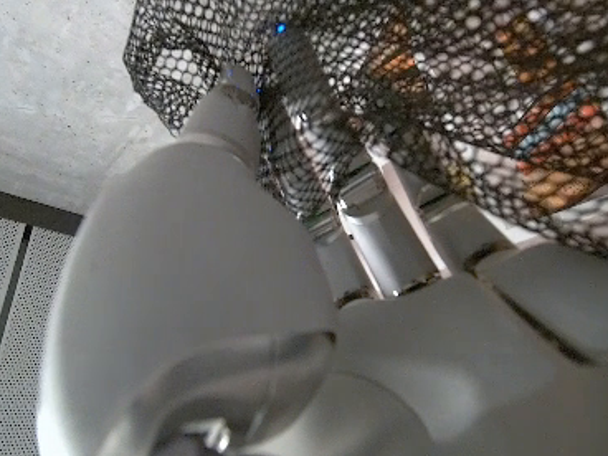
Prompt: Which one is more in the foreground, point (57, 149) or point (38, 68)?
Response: It looks like point (38, 68) is nearer.

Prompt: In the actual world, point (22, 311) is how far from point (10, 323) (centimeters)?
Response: Estimated: 4 cm.

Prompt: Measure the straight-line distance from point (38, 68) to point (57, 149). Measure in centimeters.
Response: About 26 cm, straight-line.

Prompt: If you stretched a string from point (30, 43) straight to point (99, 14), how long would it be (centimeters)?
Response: It comes to 16 cm.

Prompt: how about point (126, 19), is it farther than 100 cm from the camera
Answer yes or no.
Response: no

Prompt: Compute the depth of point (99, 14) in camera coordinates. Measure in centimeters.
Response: I'd say 69 cm.

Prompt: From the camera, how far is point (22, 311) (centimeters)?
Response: 103 cm or so.

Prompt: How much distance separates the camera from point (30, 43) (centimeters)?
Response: About 71 cm from the camera.

